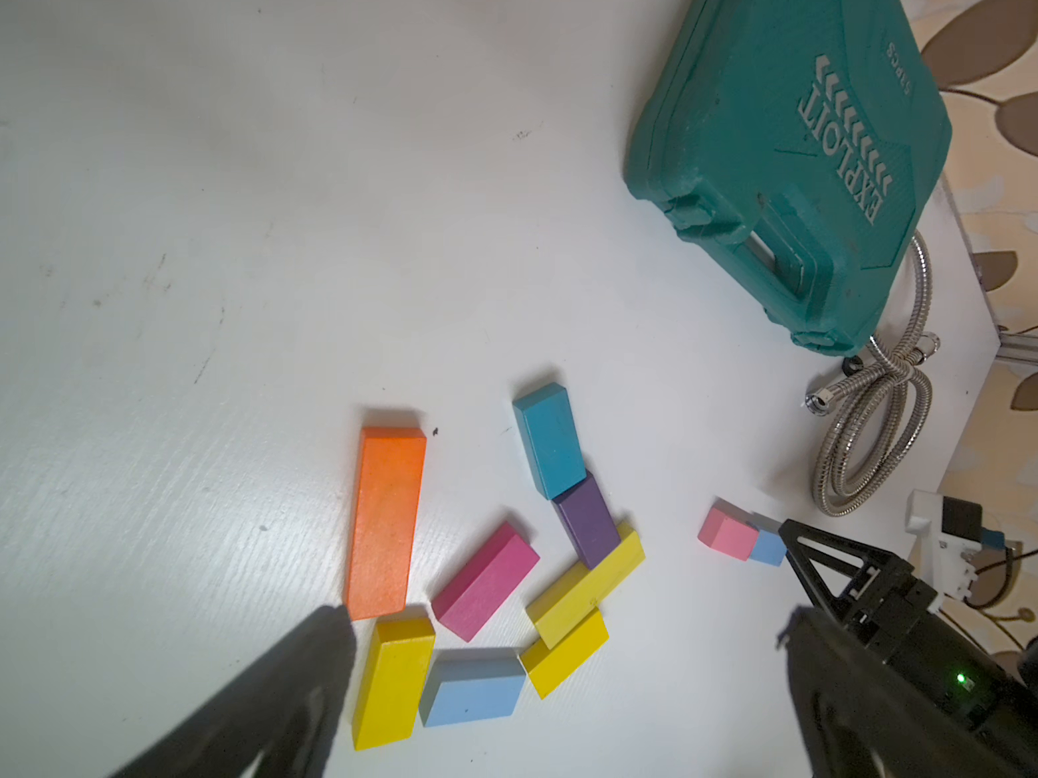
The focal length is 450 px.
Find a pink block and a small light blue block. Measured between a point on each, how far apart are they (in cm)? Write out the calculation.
Pink block: at (502, 563), depth ≈ 26.0 cm
Small light blue block: at (546, 424), depth ≈ 25.4 cm
Difference across the image ≈ 8.1 cm
Depth difference = 26.0 − 25.4 = 0.6 cm
Straight-line distance = √(difference across the image² + depth difference²) = √(8.1² + 0.6²) = 8.1 cm
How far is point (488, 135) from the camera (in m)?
0.215
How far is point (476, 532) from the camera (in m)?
0.260
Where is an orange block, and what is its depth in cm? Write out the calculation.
Position in the image: (391, 460)
Edge pixels: (374, 616), (395, 429)
Apparent size = √((395 − 374)² + (616 − 429)²) = 188 px
True size ≈ 9.2 cm
Depth = focal length × true size ÷ apparent size = 450 × 9.2 ÷ 188 = 22.0 cm
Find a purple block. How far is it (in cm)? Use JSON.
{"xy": [581, 505], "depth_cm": 28.5}
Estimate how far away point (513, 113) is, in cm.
21.8
